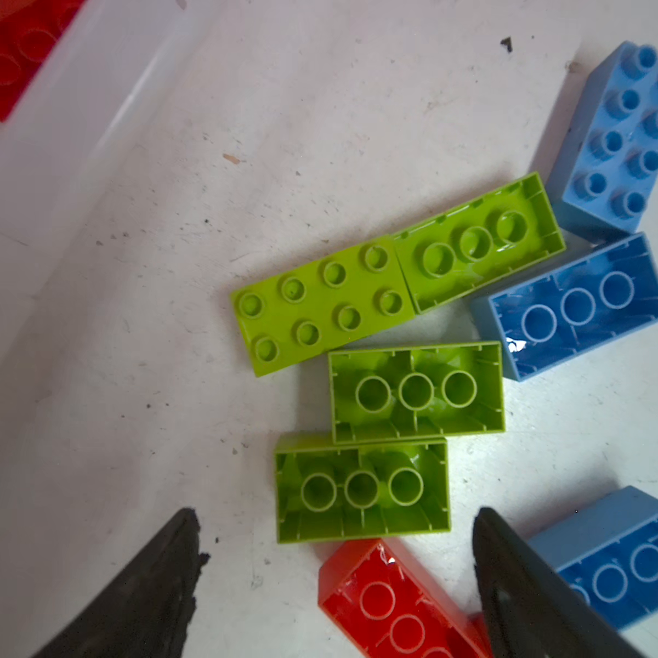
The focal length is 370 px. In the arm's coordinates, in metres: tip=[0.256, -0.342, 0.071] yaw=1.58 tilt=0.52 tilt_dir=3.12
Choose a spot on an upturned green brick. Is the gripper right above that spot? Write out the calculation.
Upturned green brick: pixel (362, 489)
Where the gripper would land: (330, 474)
Gap right in the picture ≈ 0.012 m
Gap up in the picture ≈ -0.006 m
Picture right, in the arm's axes = (cos(yaw), sin(yaw)) = (cos(1.58), sin(1.58)) = (-0.009, 1.000)
Picture up, in the arm's axes = (-sin(yaw), cos(yaw)) = (-1.000, -0.009)
Move = gap right × picture right + gap up × picture up = 0.012 × (-0.009, 1.000) + (-0.006) × (-1.000, -0.009) = (0.006, 0.012) m
Target = tip + move = (0.256, -0.342) + (0.006, 0.012) = (0.262, -0.330) m
Distance to move = √(0.006² + 0.012²) = 0.013 m
Lined up (within 0.02 m)? 0.013 < 0.02, so yes
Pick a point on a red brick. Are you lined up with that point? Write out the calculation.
Red brick: pixel (393, 598)
Where the gripper would land: (330, 474)
Gap right in the picture ≈ 0.023 m
Gap up in the picture ≈ -0.041 m
Picture right, in the arm's axes = (cos(yaw), sin(yaw)) = (cos(1.58), sin(1.58)) = (-0.009, 1.000)
Picture up, in the arm's axes = (-sin(yaw), cos(yaw)) = (-1.000, -0.009)
Move = gap right × picture right + gap up × picture up = 0.023 × (-0.009, 1.000) + (-0.041) × (-1.000, -0.009) = (0.041, 0.023) m
Target = tip + move = (0.256, -0.342) + (0.041, 0.023) = (0.297, -0.319) m
Distance to move = √(0.041² + 0.023²) = 0.047 m
Lined up (within 0.02 m)? 0.047 ≥ 0.02, so no
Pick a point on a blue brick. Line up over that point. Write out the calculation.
Blue brick: pixel (621, 563)
Where the gripper would land: (330, 474)
Gap right in the picture ≈ 0.110 m
Gap up in the picture ≈ -0.033 m
Picture right, in the arm's axes = (cos(yaw), sin(yaw)) = (cos(1.58), sin(1.58)) = (-0.009, 1.000)
Picture up, in the arm's axes = (-sin(yaw), cos(yaw)) = (-1.000, -0.009)
Move = gap right × picture right + gap up × picture up = 0.110 × (-0.009, 1.000) + (-0.033) × (-1.000, -0.009) = (0.032, 0.110) m
Target = tip + move = (0.256, -0.342) + (0.032, 0.110) = (0.288, -0.232) m
Distance to move = √(0.032² + 0.110²) = 0.115 m
Lined up before moving (within 0.02 m)? 0.115 ≥ 0.02, so no
